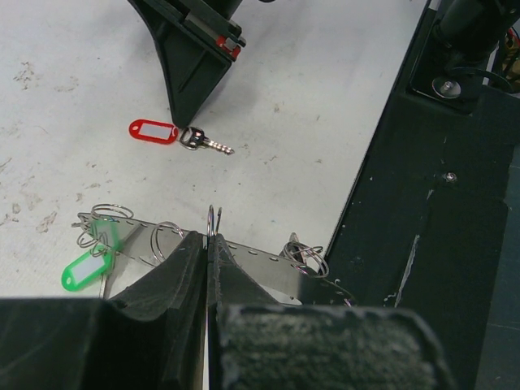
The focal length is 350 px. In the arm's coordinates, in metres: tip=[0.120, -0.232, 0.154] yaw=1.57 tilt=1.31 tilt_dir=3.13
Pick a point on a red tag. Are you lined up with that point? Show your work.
Red tag: pixel (148, 130)
Spot straight below the gripper: (205, 295)
Error right in the picture ≈ -0.060 m
Error up in the picture ≈ 0.156 m
Picture right, in the arm's axes = (cos(yaw), sin(yaw)) = (cos(1.57), sin(1.57)) = (0.001, 1.000)
Picture up, in the arm's axes = (-sin(yaw), cos(yaw)) = (-1.000, 0.001)
Move = error right × picture right + error up × picture up = -0.060 × (0.001, 1.000) + 0.156 × (-1.000, 0.001) = (-0.156, -0.060) m
New position = tip + move = (0.120, -0.232) + (-0.156, -0.060) = (-0.036, -0.292) m
Length of the move = √((-0.156)² + (-0.060)²) = 0.167 m
Lined up (within 0.02 m)? 0.167 ≥ 0.02, so no
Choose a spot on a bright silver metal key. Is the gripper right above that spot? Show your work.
Bright silver metal key: pixel (193, 138)
Spot straight below the gripper: (205, 295)
Error right in the picture ≈ -0.015 m
Error up in the picture ≈ 0.146 m
Picture right, in the arm's axes = (cos(yaw), sin(yaw)) = (cos(1.57), sin(1.57)) = (0.001, 1.000)
Picture up, in the arm's axes = (-sin(yaw), cos(yaw)) = (-1.000, 0.001)
Move = error right × picture right + error up × picture up = -0.015 × (0.001, 1.000) + 0.146 × (-1.000, 0.001) = (-0.146, -0.015) m
New position = tip + move = (0.120, -0.232) + (-0.146, -0.015) = (-0.026, -0.247) m
Length of the move = √((-0.146)² + (-0.015)²) = 0.147 m
Lined up (within 0.02 m)? 0.147 ≥ 0.02, so no
